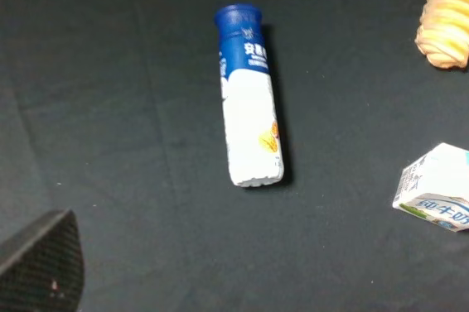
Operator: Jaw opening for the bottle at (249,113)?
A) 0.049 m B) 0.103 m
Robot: A)
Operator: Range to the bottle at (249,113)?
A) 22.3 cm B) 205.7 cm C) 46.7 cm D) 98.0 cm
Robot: C)
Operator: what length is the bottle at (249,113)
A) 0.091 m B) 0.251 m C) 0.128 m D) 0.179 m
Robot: D)
